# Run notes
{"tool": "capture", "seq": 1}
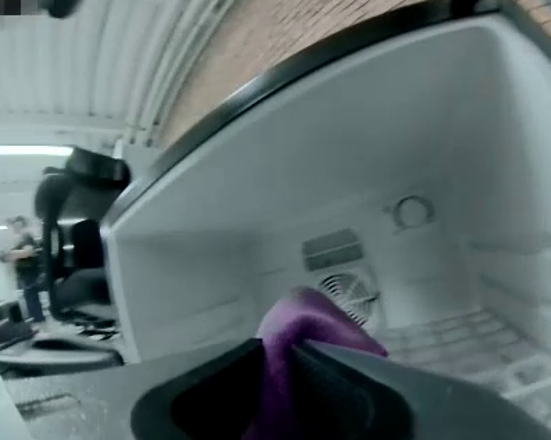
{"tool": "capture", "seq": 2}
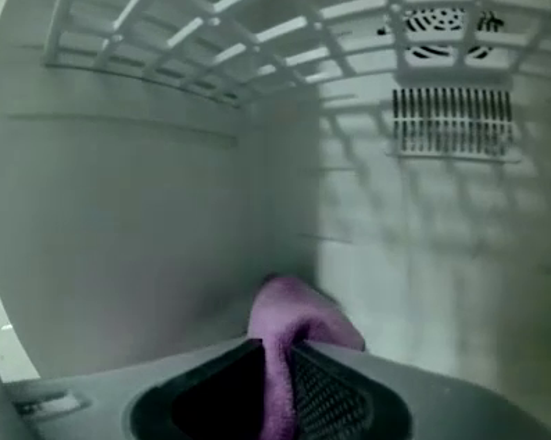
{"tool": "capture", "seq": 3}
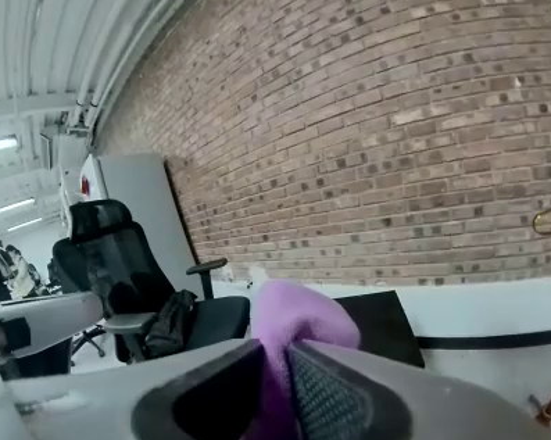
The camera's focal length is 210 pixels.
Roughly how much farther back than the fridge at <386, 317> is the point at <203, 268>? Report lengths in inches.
That's about 19.3 in.
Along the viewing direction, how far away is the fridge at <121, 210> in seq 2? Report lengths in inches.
That's 4.9 in.
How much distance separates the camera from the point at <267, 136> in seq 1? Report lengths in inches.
The point at <267, 136> in seq 1 sits about 5.0 in away.
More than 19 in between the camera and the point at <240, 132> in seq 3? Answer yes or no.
Yes
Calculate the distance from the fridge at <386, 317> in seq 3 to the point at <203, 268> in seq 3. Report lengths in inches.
Looks like 33.8 in.
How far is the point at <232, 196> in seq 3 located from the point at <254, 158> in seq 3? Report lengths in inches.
11.5 in
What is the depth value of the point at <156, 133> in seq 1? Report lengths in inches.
Roughly 101.2 in.
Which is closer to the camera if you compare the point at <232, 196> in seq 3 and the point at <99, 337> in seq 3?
Closer: the point at <232, 196> in seq 3
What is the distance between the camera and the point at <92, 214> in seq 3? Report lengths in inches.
The camera is 31.2 in from the point at <92, 214> in seq 3.
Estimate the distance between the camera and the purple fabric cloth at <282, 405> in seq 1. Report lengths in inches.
Somewhere near 3.6 in.
